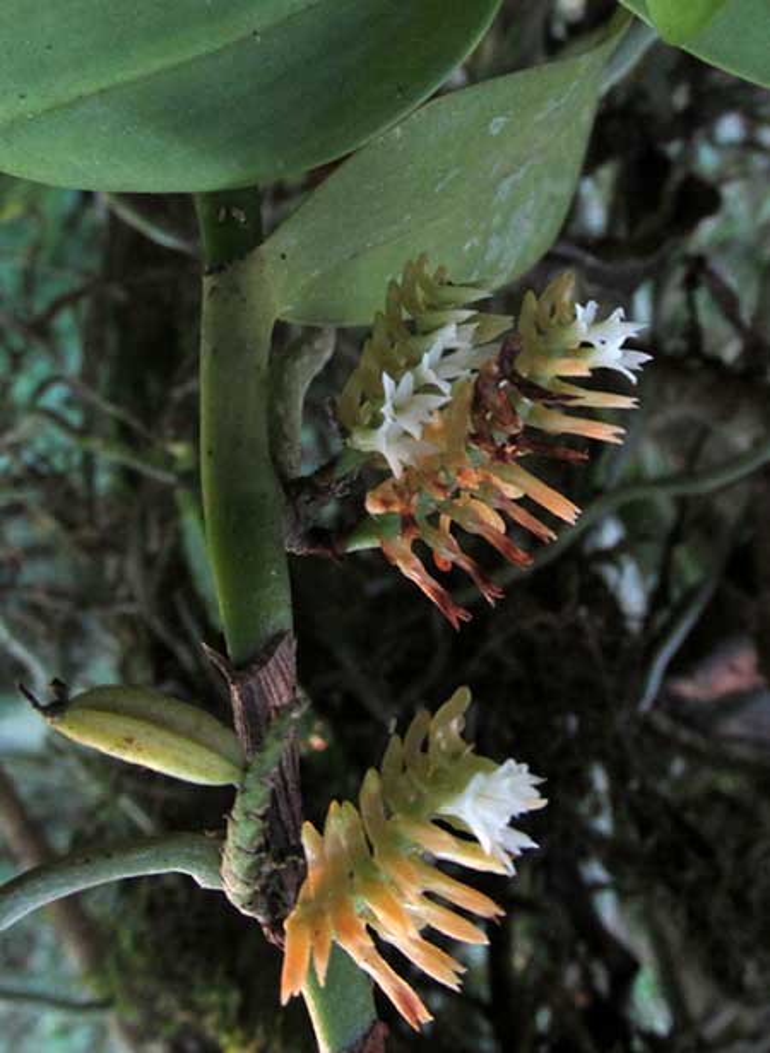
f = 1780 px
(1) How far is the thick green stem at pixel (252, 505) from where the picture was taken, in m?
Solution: 0.207 m.
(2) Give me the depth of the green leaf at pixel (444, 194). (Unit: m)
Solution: 0.240 m.
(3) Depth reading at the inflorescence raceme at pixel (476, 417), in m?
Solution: 0.189 m.
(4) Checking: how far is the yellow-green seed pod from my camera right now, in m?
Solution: 0.195 m.
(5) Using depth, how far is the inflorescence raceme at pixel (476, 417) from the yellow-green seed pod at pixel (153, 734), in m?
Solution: 0.049 m.
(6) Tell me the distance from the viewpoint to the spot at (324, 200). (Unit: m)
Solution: 0.225 m.
